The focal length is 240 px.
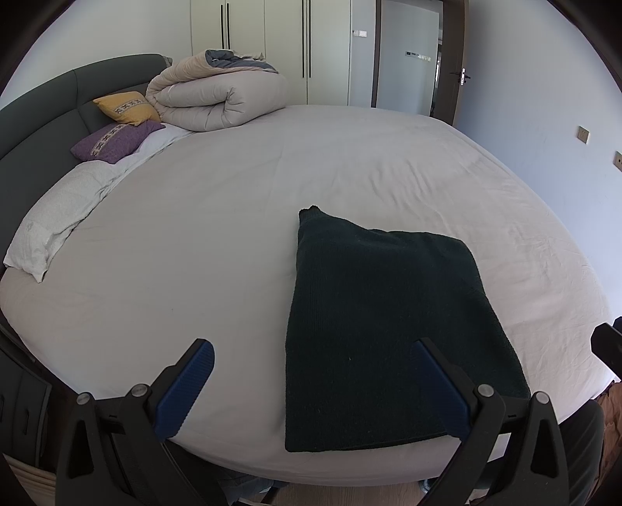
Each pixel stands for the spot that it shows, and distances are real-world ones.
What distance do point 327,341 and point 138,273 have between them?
0.323 m

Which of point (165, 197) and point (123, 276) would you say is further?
point (165, 197)

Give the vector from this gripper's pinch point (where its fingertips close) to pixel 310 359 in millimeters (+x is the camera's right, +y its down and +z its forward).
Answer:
(-1, 42, 66)

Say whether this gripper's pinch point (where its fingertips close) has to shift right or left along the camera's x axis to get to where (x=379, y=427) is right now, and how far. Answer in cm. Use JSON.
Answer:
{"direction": "right", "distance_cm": 5.5}

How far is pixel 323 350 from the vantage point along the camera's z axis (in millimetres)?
201

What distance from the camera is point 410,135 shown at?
80.1 cm

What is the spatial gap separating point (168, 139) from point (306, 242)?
1.095 m

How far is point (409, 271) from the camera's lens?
25.3cm

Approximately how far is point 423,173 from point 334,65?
1977 mm

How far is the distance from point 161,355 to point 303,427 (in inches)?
7.15

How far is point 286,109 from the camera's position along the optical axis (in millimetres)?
1237

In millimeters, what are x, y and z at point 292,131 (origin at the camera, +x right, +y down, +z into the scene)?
(-73, -531, 808)

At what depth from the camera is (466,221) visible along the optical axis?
39.6 centimetres

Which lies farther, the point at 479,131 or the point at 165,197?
the point at 479,131

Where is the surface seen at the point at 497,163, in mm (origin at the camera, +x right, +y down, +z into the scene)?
(727, -418, 659)

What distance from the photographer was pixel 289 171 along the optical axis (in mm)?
529

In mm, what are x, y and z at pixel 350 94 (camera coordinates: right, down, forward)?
(373, -1714, 1861)

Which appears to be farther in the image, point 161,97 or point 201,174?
point 161,97

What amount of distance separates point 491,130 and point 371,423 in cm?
234.7

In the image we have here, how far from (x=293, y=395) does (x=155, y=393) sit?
0.441 ft

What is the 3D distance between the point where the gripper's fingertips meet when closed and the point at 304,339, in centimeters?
8.2

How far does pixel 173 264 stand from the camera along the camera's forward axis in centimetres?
32.6

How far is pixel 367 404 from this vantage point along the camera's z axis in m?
0.170

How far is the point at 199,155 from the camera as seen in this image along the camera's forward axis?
2.239ft

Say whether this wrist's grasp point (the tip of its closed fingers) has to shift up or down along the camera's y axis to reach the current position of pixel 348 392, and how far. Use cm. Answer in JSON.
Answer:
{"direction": "down", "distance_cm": 6.6}

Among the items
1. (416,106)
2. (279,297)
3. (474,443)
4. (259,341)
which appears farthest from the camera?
(416,106)

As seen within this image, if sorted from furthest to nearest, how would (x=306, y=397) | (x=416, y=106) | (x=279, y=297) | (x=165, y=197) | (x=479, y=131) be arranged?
(x=416, y=106), (x=479, y=131), (x=165, y=197), (x=279, y=297), (x=306, y=397)
